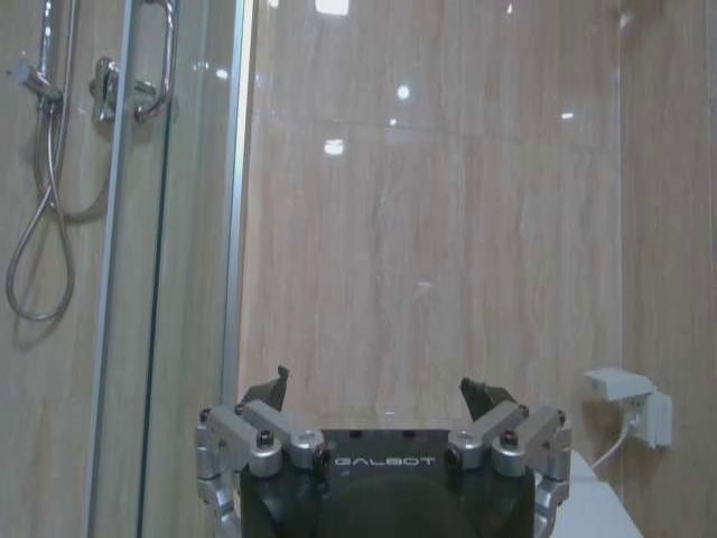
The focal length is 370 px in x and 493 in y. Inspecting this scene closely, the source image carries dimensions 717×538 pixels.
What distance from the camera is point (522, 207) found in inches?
40.24

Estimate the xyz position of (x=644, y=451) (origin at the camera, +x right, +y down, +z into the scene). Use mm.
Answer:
(749, 347, 942)

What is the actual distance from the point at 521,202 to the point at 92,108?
1068mm

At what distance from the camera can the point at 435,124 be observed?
1.018 m

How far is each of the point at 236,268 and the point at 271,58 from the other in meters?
0.444

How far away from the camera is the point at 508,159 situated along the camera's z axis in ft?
3.374

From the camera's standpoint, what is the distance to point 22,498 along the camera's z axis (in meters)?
0.759

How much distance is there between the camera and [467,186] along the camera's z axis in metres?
1.015

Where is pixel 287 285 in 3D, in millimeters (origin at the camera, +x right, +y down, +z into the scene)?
(-190, 20, 951)

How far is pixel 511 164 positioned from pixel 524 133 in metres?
0.080

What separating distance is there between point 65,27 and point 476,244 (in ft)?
3.363

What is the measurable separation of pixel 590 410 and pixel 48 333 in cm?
129.6

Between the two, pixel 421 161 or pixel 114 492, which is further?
pixel 421 161

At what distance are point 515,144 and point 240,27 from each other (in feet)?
2.598

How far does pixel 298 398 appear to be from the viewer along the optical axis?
922 mm

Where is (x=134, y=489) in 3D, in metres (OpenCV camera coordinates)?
(-0.326, 0.233, 0.525)

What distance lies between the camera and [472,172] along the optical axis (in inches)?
40.10

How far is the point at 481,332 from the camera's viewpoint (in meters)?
0.983

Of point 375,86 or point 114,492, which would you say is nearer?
point 114,492

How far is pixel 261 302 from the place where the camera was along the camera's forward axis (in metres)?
0.941
